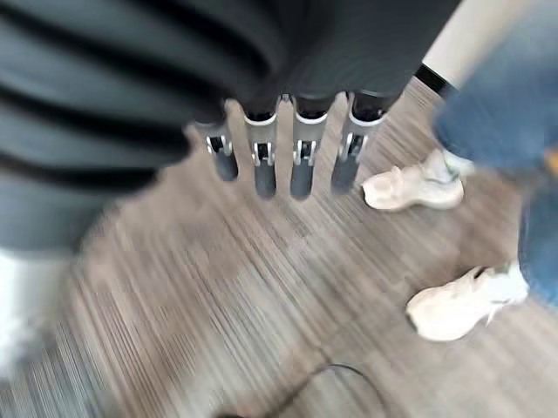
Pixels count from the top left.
Query: Does the spot at pixel (109, 401) appear deeper in the image than the spot at pixel (107, 98)? (Y/N)
Result: Y
Query: How far off is the spot at pixel (98, 387) from whoever took this picture (mm)? Number only.
Result: 833
Query: Report the depth difference of the spot at pixel (91, 377) with respect to the spot at pixel (299, 138). Give it in mm. Number only.
Result: 703
